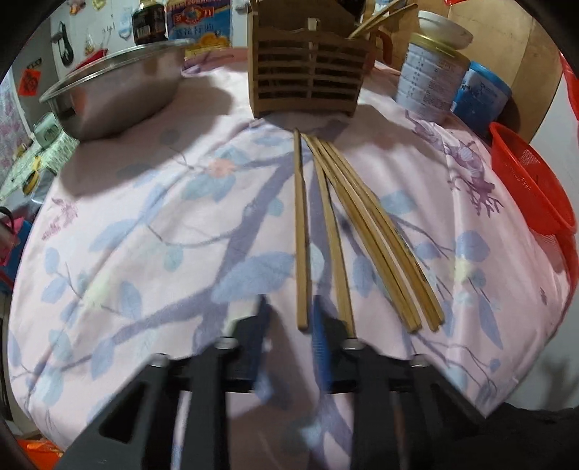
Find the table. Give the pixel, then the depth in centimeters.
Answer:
(145,234), 14.5 centimeters

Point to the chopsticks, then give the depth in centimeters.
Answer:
[333,231], 16.0 centimeters

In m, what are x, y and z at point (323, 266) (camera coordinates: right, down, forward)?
(0.022, 0.014, 0.145)

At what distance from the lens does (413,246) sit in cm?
16.1

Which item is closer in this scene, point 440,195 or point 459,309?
point 459,309

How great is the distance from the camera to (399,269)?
0.15 m

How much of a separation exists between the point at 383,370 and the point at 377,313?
0.07m

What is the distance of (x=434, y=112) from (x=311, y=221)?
15.01 inches

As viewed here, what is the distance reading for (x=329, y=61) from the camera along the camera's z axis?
7.60 inches

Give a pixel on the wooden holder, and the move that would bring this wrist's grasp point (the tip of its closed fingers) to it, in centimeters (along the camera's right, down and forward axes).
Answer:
(308, 84), offset (2.1, -22.9, 8.7)

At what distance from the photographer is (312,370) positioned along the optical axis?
11.0cm

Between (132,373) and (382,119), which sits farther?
(382,119)

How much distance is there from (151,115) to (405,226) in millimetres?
363

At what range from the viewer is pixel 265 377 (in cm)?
10.6

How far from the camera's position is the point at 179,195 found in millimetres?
167

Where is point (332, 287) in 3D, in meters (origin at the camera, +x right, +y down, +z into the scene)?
(0.027, 0.026, 0.138)

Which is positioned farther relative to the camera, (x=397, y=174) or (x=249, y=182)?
(x=397, y=174)

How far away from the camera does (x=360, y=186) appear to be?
0.619 ft

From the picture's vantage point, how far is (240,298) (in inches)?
5.10

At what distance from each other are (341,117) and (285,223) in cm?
20.3
